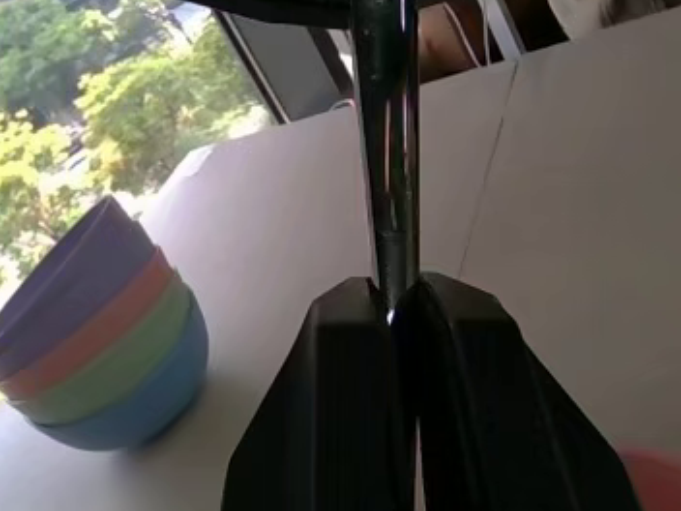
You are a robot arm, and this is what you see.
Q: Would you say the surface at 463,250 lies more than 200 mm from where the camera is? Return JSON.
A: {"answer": true}
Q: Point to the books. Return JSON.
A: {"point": null}
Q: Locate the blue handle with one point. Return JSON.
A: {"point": null}
